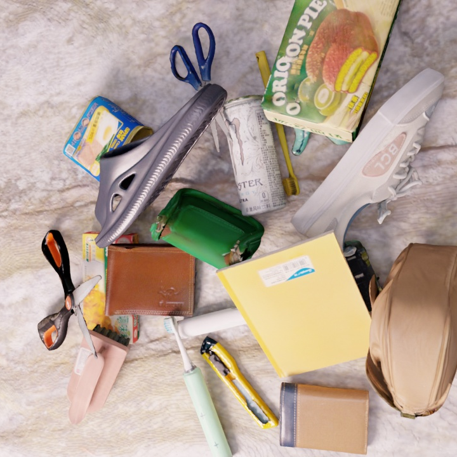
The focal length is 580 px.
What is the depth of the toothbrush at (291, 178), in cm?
74.9
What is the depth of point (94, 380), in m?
0.779
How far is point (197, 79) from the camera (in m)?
0.743
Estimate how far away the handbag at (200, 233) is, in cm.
73.4
